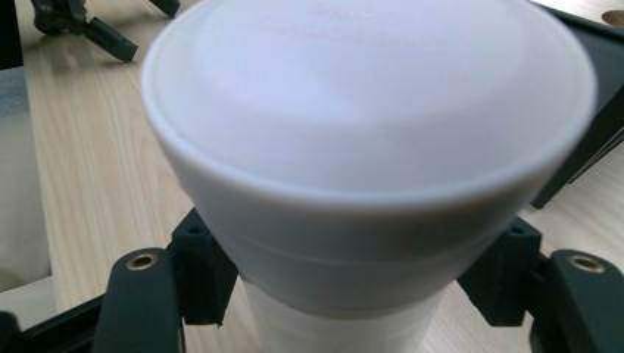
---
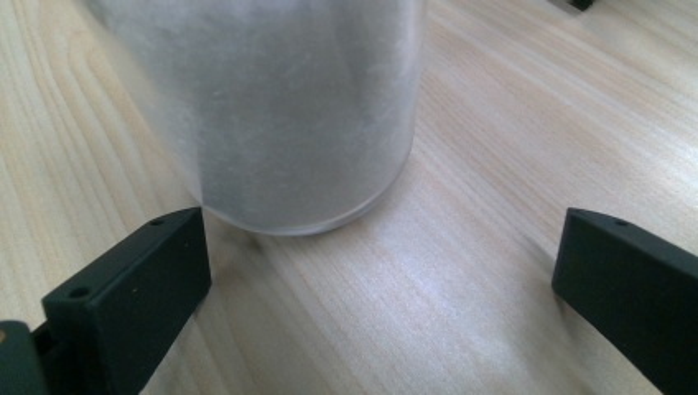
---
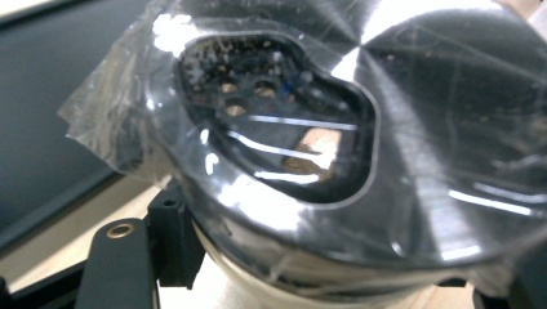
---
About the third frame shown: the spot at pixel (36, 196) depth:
148 millimetres
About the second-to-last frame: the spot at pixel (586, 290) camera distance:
70 millimetres
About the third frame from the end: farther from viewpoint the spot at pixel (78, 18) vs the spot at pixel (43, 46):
the spot at pixel (43, 46)
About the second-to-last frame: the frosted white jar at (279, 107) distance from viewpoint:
52 millimetres
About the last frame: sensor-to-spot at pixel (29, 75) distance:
200 millimetres
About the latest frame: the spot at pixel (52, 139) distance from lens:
169 millimetres
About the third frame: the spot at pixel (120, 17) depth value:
246 millimetres
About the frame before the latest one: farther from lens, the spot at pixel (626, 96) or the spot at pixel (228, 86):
the spot at pixel (626, 96)
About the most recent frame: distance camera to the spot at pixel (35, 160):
161 millimetres
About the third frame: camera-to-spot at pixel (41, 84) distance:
195 millimetres
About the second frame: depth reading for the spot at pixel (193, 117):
55 millimetres
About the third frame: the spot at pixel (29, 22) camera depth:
237 millimetres
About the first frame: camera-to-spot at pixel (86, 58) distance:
322 millimetres
